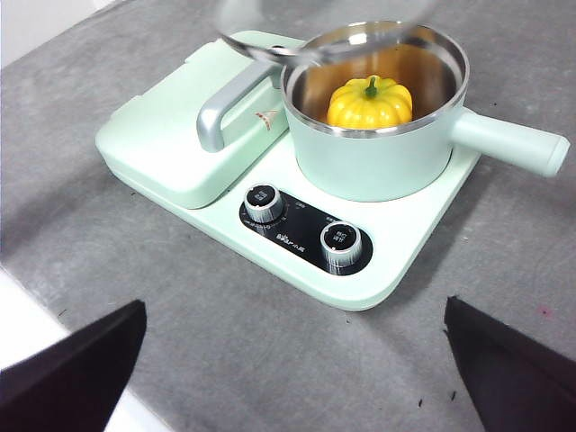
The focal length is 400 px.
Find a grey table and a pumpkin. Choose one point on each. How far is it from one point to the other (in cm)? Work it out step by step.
Grey table: at (224, 342), depth ≈ 36.7 cm
Pumpkin: at (371, 102), depth ≈ 37.5 cm
Gap across the image ≈ 25.7 cm
Depth gap = 37.5 − 36.7 = 0.8 cm
Straight-line distance = √(gap across the image² + depth gap²) = √(25.7² + 0.8²) = 25.7 cm
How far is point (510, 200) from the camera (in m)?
0.412
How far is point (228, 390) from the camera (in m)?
0.341
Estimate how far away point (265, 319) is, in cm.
37.4
